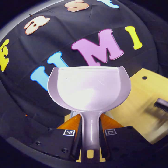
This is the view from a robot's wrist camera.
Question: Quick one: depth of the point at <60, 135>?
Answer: roughly 0.062 metres

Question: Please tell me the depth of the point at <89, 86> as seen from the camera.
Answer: roughly 0.155 metres

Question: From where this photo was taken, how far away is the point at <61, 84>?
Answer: roughly 0.160 metres

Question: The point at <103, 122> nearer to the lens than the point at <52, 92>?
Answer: yes

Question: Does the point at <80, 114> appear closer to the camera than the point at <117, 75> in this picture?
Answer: yes

